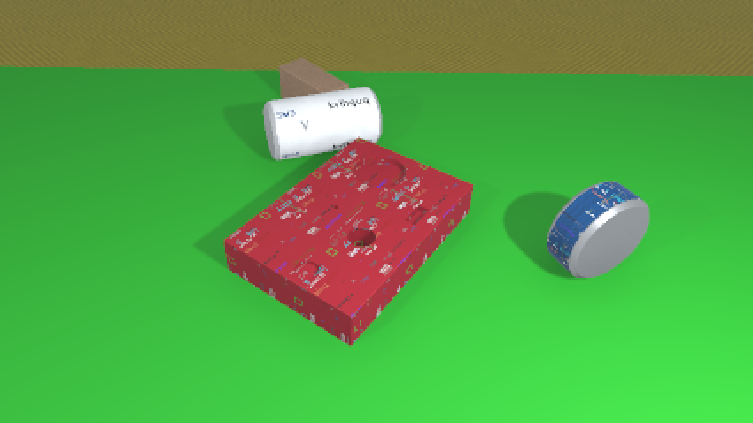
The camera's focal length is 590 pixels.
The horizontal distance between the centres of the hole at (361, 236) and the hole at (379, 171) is 3.8 in.
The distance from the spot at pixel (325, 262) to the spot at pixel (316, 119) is 7.6 in.
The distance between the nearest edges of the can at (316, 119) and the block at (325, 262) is 0.4 in.
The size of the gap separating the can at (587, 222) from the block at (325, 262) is 3.3 in.
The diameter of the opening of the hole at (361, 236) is 1.0 in.
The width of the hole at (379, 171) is 2.1 in.
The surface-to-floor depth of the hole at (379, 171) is 0.3 in.
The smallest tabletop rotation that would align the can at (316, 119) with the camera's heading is 68 deg.
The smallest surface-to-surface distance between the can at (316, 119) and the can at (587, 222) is 8.6 in.
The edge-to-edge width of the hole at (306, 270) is 0.8 in.
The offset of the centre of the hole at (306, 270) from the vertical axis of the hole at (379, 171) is 5.9 in.
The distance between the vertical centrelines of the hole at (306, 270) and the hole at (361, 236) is 2.4 in.
